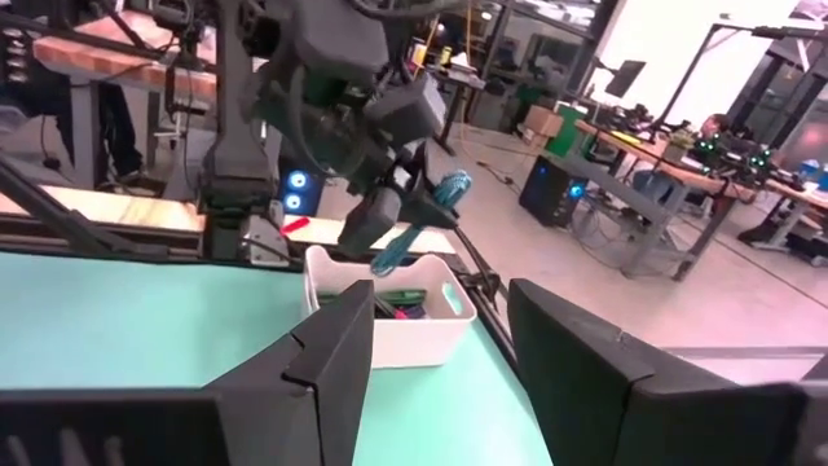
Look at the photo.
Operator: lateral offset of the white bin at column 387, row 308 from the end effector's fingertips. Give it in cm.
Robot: Approximately 4.1 centimetres to the left.
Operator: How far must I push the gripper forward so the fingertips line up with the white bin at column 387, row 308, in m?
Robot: Around 0.371 metres forward.
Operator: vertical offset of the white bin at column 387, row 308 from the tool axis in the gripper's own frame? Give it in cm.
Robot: Shift 22.8 centimetres down.
